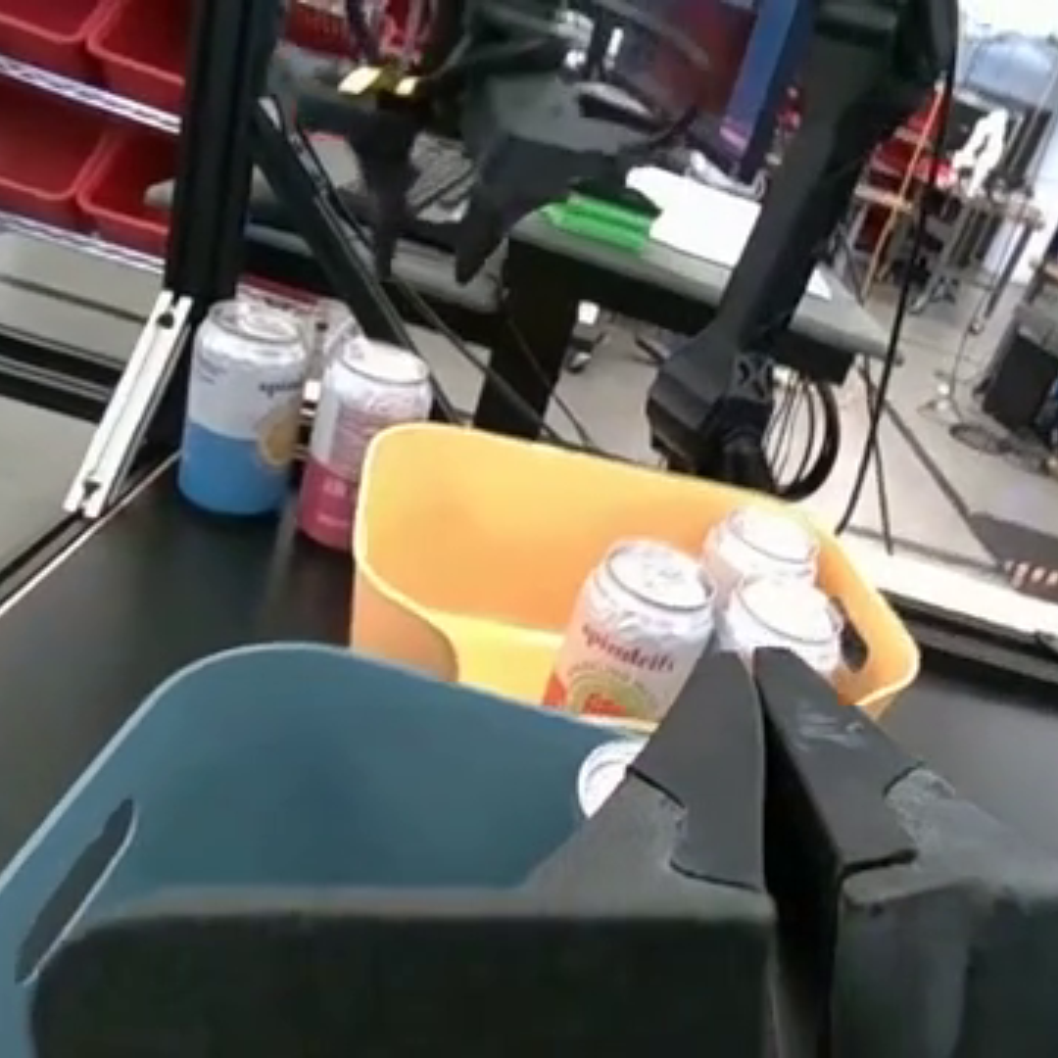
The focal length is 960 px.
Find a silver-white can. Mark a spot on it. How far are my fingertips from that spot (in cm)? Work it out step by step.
Where the fingertips would meet: at (730, 698), depth ≈ 10.9 cm
Silver-white can: at (780, 612), depth ≈ 45.5 cm
Forward = object depth - fingertip depth = 45.5 - 10.9 = 34.6 cm
Right of the fingertips ≈ 5.7 cm
Down from the fingertips ≈ 1.8 cm
Total distance = sqrt(forward^2 + right^2 + down^2) = sqrt(34.6^2 + 5.7^2 + 1.8^2) = 35.1 cm
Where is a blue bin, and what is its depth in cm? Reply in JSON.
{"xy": [304, 768], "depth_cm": 34.2}
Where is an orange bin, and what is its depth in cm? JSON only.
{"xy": [492, 512], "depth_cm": 55.1}
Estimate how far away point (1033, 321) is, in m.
4.94
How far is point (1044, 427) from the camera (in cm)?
482.2
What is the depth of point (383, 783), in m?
0.35
